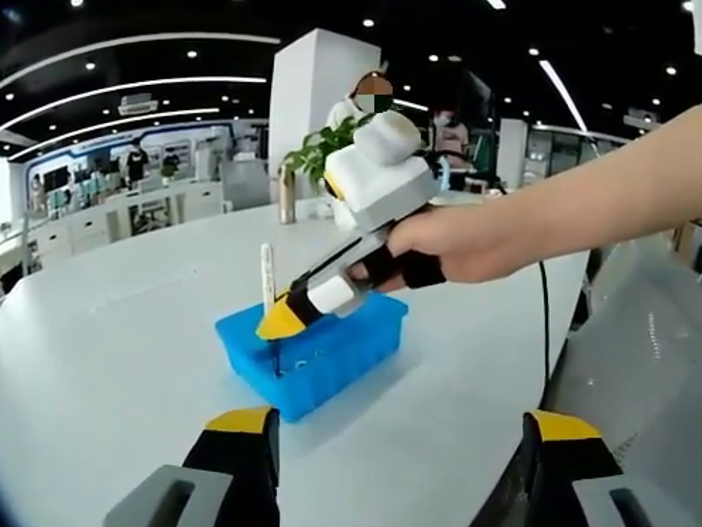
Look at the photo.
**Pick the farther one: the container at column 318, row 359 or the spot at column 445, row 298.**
the spot at column 445, row 298

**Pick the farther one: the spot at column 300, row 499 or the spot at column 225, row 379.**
the spot at column 225, row 379

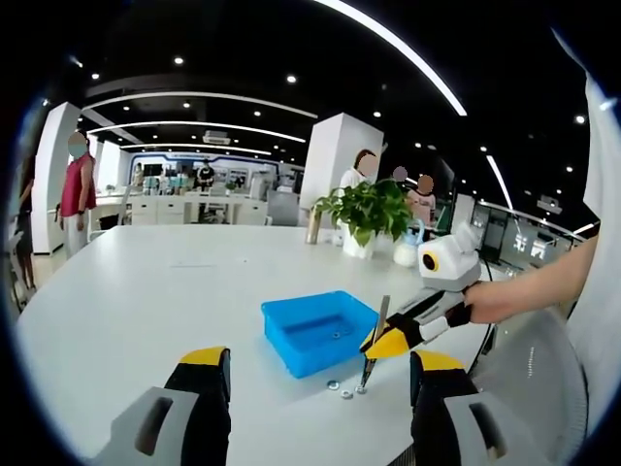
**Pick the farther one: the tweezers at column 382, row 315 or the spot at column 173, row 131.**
the spot at column 173, row 131

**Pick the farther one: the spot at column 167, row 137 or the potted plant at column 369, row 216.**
the spot at column 167, row 137

